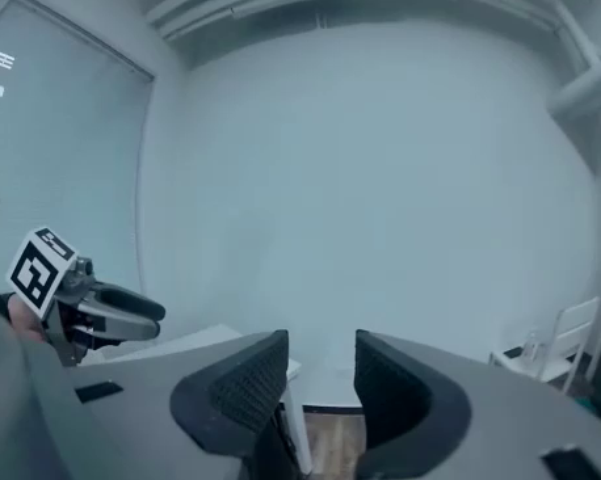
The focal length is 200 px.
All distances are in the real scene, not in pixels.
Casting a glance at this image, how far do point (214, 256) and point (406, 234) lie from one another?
1133 millimetres

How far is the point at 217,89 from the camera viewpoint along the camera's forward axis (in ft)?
3.856

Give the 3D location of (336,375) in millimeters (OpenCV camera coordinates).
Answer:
(204, 837, 1071)

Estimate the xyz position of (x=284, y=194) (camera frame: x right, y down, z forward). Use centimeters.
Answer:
(-9.3, -25.0, 108.6)

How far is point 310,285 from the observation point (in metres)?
1.079

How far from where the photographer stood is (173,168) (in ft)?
4.157

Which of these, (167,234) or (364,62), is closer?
(364,62)

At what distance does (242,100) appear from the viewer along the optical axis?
1127mm

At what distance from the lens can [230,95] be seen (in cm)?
114.8

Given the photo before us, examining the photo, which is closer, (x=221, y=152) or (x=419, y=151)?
(x=419, y=151)

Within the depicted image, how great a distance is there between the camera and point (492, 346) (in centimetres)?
81.4

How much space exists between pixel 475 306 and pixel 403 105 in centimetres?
122.2

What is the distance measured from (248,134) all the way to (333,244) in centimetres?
84.3

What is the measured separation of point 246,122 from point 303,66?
0.518 m

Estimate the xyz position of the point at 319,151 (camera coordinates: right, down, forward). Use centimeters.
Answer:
(9.7, -48.5, 102.1)

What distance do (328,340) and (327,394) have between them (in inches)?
16.37

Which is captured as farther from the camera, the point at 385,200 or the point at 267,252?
the point at 267,252

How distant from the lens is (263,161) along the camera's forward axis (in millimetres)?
1107

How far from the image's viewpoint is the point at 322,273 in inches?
41.68

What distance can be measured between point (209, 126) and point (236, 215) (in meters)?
0.670

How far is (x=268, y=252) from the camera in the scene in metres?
1.128
